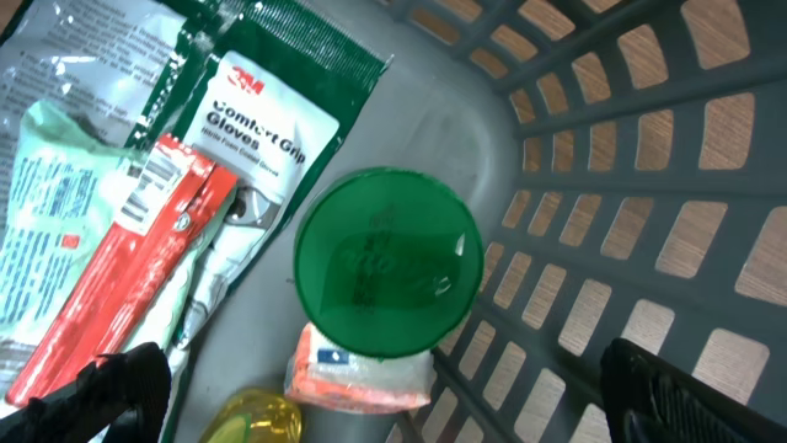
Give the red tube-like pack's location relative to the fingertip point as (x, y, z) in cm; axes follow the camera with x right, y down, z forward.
(-8.5, -4.8, 6.7)
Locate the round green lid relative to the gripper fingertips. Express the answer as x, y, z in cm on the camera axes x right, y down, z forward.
(-0.1, -2.3, 3.5)
